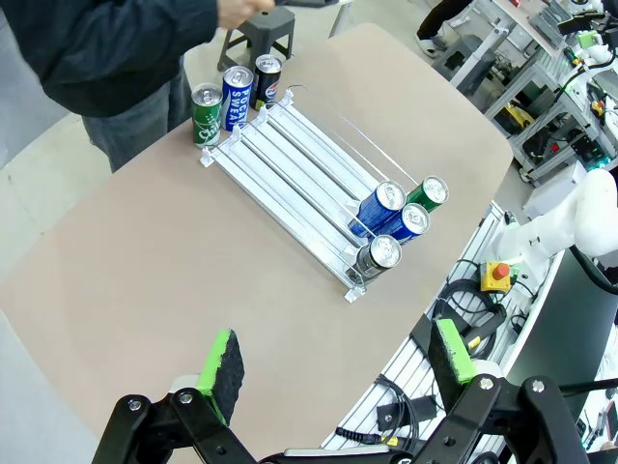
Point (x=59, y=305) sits forty-seven centimetres from the camera.
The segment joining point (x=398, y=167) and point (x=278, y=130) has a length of twenty-seven centimetres.
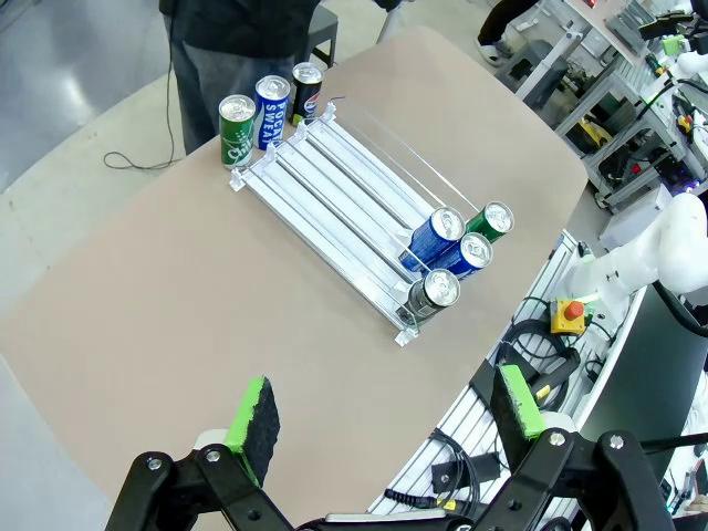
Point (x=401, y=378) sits sixty centimetres from the camera.
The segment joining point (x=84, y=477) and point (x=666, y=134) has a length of two hundred eighty-eight centimetres.
